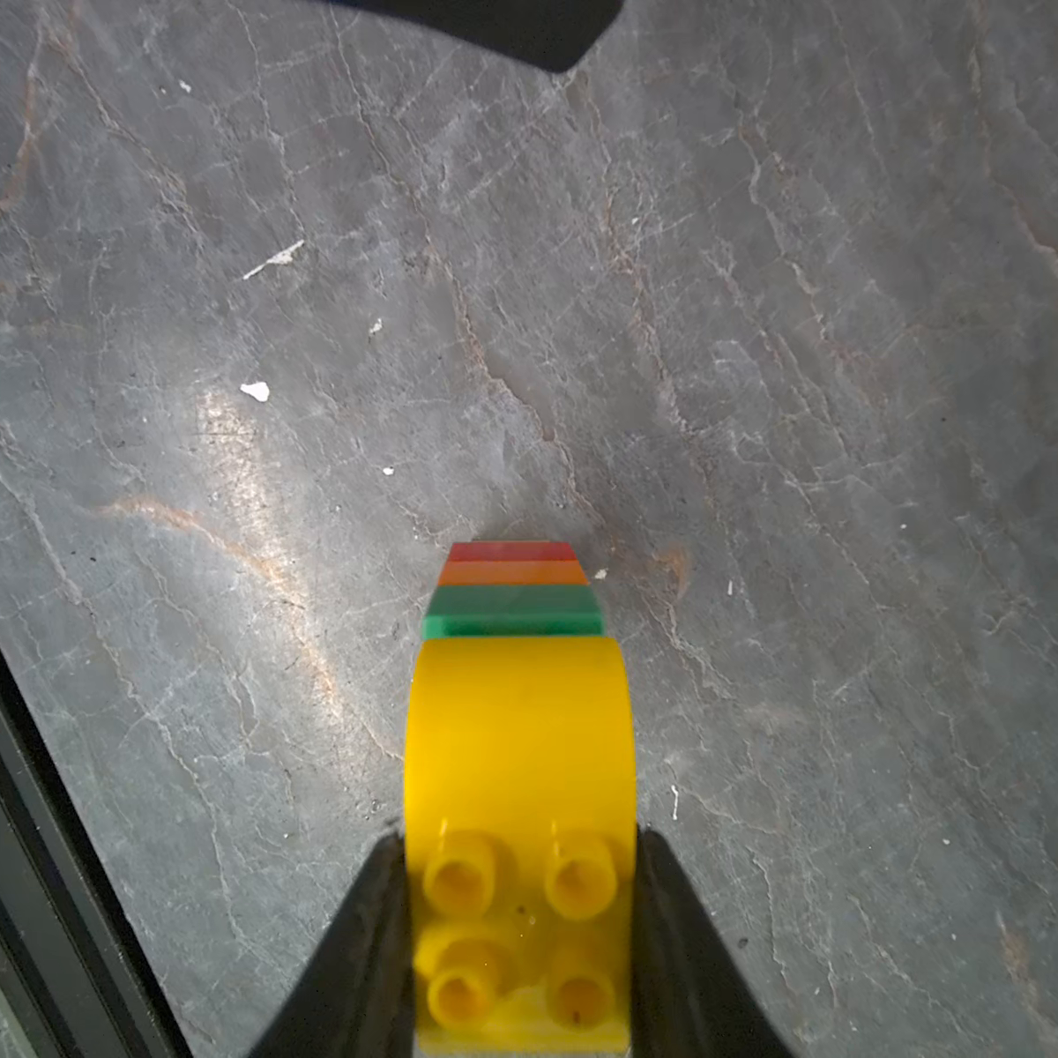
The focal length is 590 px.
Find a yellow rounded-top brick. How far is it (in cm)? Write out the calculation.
Pixel: (522, 758)
Edges: (406, 845), (634, 843)
Size in the image = sqrt((634 - 406)**2 + (845 - 843)**2) = 228 px
Actual size ~ 3.1 cm
Distance from the camera = focal length * actual size / size in the image = 590 * 3.1 / 228 = 8.0 cm
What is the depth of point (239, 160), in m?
0.209
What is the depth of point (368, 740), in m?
0.248
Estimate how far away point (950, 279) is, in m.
0.219
